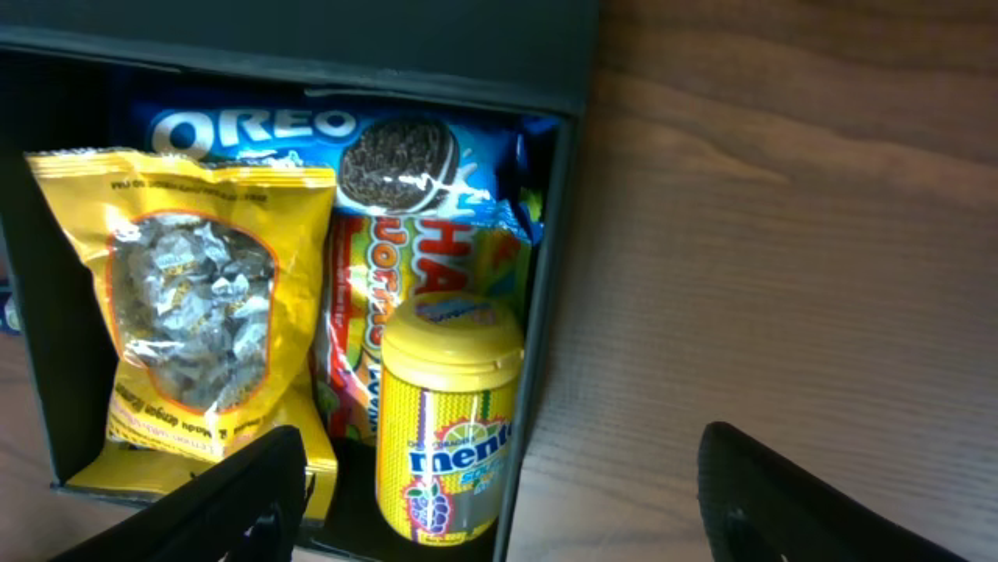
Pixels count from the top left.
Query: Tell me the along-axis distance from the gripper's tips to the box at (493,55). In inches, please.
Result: roughly 3.0 inches
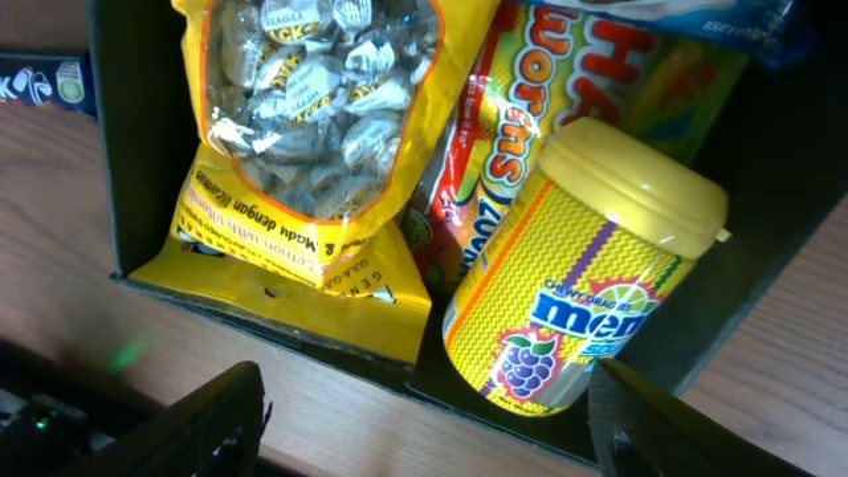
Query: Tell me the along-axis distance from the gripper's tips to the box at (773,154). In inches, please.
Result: roughly 1.8 inches
